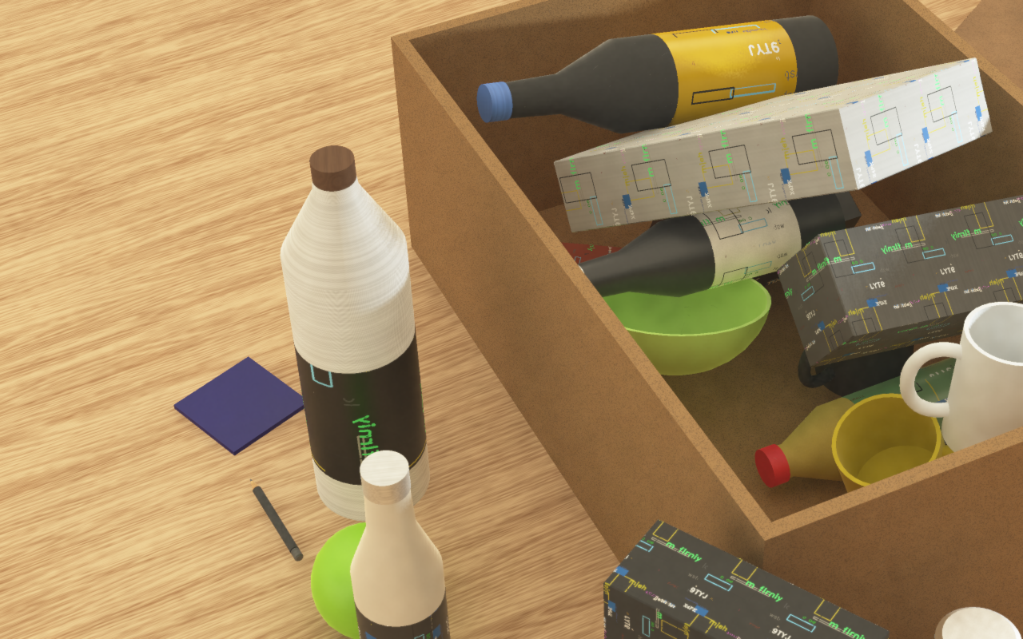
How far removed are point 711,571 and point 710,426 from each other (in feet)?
1.293

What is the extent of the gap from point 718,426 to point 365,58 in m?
0.614

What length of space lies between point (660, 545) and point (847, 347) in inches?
11.38

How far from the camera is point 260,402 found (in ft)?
5.112

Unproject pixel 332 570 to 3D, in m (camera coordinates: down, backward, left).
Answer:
(0.174, -1.338, 0.124)

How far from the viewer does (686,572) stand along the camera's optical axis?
1133 millimetres

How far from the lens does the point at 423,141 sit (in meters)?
1.562

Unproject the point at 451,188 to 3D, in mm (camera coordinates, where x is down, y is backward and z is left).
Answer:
(-104, -1528, 47)

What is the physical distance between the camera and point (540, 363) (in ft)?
4.767

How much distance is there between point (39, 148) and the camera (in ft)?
6.016

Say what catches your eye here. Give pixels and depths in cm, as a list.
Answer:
- mug [977,377]: 128.9 cm
- bottle [674,76]: 152.5 cm

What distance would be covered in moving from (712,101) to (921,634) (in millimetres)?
478

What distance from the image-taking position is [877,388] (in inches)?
57.51

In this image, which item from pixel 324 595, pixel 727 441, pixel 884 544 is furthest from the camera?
pixel 727 441

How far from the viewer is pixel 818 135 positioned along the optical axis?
133.5 centimetres

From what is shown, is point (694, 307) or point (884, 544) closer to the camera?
point (884, 544)

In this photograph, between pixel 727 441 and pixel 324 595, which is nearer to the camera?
pixel 324 595

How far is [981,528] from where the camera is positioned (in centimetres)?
123.7
